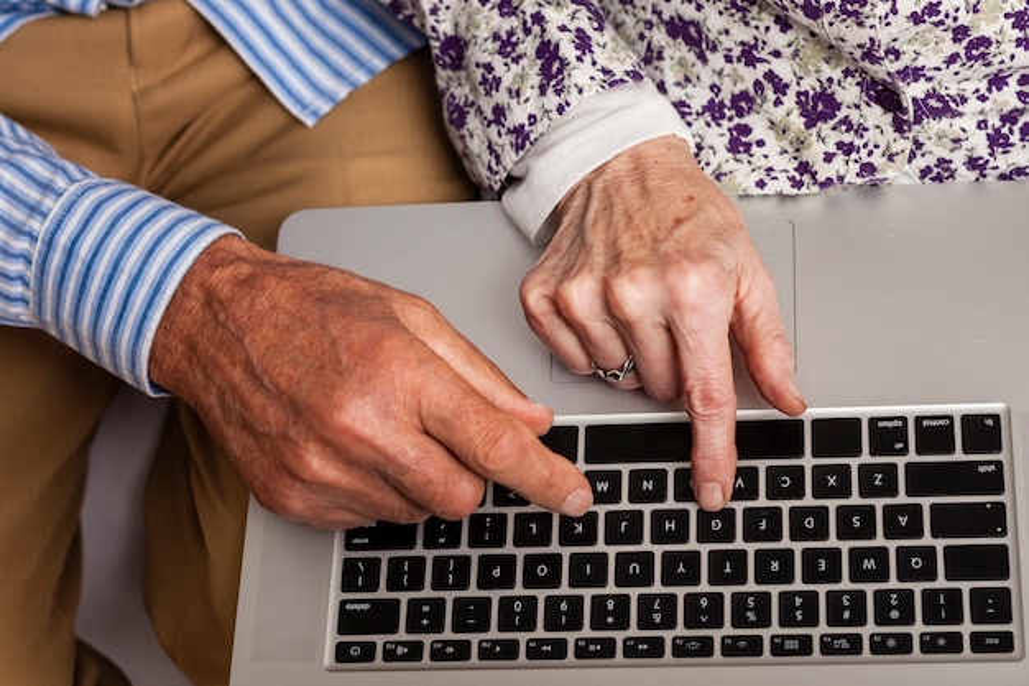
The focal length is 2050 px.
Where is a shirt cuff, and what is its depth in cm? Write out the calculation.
Location: (114, 272)
Endpoints: (86, 356), (140, 191)
Span in pixels = √((140 − 86)² + (356 − 191)²) = 174 px
Actual span ≈ 7.7 cm
Distance from the camera = focal length × actual span / span in pixels = 2050 × 7.7 / 174 = 90.7 cm
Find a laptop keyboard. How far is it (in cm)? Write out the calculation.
Location: (701, 573)
Endpoints: (331, 597), (1011, 519)
Span in pixels = √((1011 − 331)² + (597 − 519)²) = 684 px
Actual span ≈ 27.6 cm
Distance from the camera = focal length × actual span / span in pixels = 2050 × 27.6 / 684 = 82.7 cm
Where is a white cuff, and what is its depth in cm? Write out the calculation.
Location: (584, 150)
Endpoints: (507, 211), (659, 92)
Span in pixels = √((659 − 507)² + (211 − 92)²) = 193 px
Actual span ≈ 8.6 cm
Distance from the camera = focal length × actual span / span in pixels = 2050 × 8.6 / 193 = 91.3 cm
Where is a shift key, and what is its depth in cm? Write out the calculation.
Location: (955, 477)
Endpoints: (904, 477), (1003, 477)
Span in pixels = 1003 − 904 = 99 px
Actual span ≈ 3.9 cm
Distance from the camera = focal length × actual span / span in pixels = 2050 × 3.9 / 99 = 80.8 cm
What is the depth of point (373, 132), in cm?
102.3
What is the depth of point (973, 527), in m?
0.803
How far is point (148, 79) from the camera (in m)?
1.036
